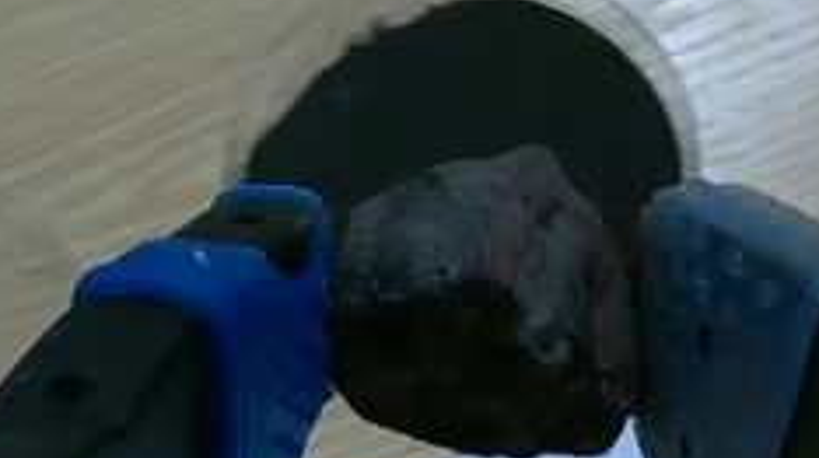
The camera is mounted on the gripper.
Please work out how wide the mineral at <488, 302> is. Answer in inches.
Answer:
1.2
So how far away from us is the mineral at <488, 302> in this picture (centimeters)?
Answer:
12.9
